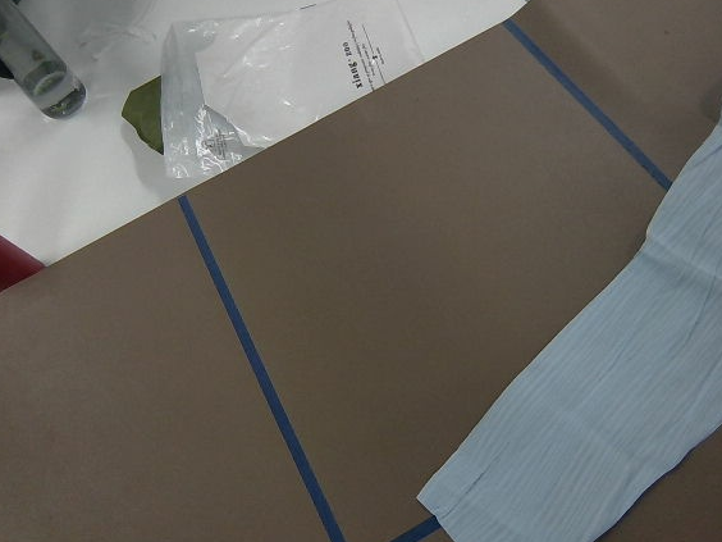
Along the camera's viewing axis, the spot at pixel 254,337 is 54.6 cm out.
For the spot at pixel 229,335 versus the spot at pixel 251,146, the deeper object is the spot at pixel 251,146.
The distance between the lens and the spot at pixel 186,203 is 62.5 cm.
